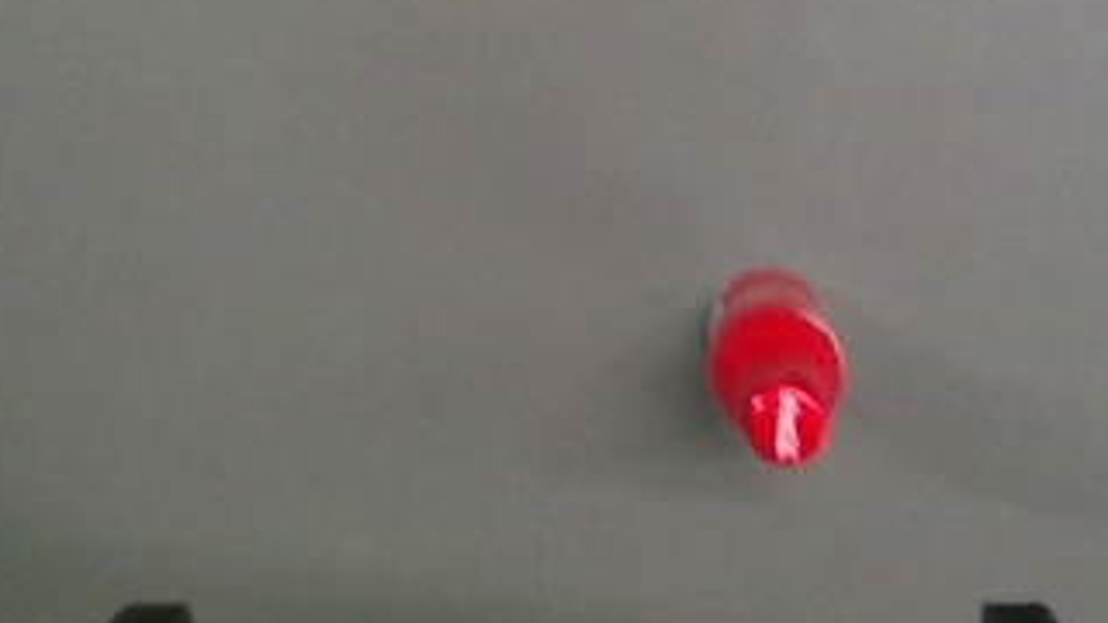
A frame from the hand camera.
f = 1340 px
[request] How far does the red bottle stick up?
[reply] Approx. 7.6 inches.
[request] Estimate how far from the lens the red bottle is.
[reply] Approx. 18.1 inches.
